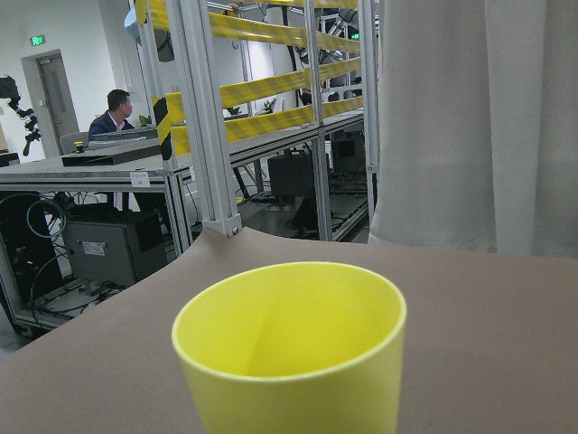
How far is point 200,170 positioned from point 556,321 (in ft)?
1.159

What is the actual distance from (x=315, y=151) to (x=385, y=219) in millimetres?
1398

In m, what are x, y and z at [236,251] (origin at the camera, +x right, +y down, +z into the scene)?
(-0.056, 0.035, 0.446)

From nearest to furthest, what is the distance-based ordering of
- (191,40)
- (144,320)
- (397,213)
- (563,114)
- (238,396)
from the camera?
(238,396), (144,320), (191,40), (563,114), (397,213)

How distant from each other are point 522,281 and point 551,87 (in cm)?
67.3

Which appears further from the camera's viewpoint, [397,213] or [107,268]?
[107,268]

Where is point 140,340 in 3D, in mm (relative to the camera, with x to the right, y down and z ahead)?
(-108, 89, 306)

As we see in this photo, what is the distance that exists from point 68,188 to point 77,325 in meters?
1.408

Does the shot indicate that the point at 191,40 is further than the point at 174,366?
Yes

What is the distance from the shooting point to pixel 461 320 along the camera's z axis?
28.5cm

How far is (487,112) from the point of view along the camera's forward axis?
0.885 m

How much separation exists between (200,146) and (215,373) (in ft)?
1.203

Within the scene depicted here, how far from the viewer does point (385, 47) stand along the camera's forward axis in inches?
35.91

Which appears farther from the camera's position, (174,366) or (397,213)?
(397,213)

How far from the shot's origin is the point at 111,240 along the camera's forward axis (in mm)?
1952

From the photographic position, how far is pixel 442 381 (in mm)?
230

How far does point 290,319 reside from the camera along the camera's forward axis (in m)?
0.189

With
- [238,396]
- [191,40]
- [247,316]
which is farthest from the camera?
[191,40]

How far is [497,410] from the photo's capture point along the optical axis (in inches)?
8.09

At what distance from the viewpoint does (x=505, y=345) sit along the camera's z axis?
253mm

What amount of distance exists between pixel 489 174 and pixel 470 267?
2.076ft

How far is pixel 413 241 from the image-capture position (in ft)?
3.314

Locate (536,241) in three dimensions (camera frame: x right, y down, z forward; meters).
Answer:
(0.539, 0.050, 0.911)
